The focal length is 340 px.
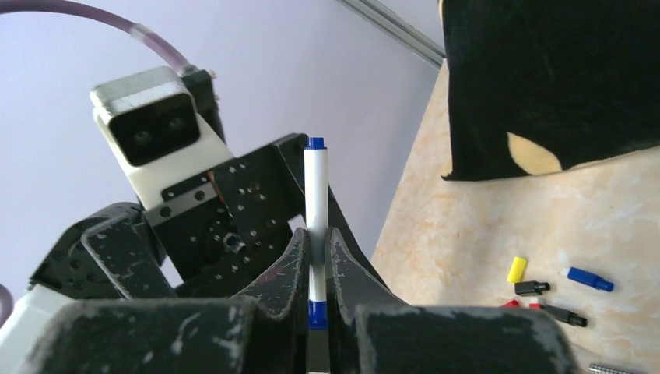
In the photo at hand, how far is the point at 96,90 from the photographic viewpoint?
6.08 inches

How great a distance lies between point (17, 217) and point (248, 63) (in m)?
0.450

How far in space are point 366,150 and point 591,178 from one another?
0.430 metres

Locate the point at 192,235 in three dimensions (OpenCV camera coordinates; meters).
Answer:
(-0.079, 0.027, 0.192)

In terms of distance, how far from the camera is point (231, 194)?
192 mm

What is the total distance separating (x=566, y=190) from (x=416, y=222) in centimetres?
25.3

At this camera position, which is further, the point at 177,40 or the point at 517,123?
the point at 177,40

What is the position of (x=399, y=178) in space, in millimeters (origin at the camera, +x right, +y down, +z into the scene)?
(155, -23, 754)

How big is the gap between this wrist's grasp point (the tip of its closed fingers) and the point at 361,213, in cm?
57.9

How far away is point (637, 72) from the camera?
0.830 feet

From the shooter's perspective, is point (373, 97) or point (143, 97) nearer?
point (143, 97)

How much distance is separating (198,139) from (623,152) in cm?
37.5

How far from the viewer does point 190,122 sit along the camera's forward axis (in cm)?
18.2

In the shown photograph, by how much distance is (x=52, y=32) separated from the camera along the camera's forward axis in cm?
52.5

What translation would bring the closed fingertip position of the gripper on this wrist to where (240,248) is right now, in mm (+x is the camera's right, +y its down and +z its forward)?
(-49, 14, 50)

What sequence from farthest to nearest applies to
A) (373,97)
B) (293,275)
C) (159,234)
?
(373,97)
(159,234)
(293,275)

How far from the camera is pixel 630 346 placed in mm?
267

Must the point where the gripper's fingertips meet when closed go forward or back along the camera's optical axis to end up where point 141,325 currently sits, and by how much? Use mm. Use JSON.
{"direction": "back", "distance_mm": 116}

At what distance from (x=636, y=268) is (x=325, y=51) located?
599 mm

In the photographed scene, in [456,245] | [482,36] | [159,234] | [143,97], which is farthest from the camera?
[456,245]

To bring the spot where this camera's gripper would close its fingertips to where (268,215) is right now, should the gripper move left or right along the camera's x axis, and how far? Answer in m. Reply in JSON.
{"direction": "left", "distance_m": 0.033}

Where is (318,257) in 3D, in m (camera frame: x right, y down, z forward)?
(-0.004, 0.024, 0.121)

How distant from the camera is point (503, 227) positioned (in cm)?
42.0

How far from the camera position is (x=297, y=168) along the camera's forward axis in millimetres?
195

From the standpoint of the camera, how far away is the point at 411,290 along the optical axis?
20.75 inches

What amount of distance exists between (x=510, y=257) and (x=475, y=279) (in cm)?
5.5

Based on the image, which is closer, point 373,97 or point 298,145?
point 298,145
